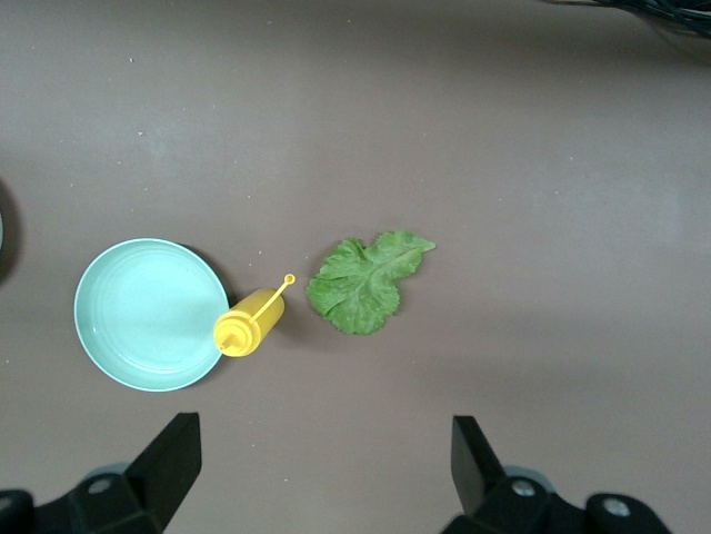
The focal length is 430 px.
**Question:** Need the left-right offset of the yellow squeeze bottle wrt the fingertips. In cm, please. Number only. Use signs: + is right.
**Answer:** -9.9

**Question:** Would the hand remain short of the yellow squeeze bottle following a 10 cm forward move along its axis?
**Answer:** yes

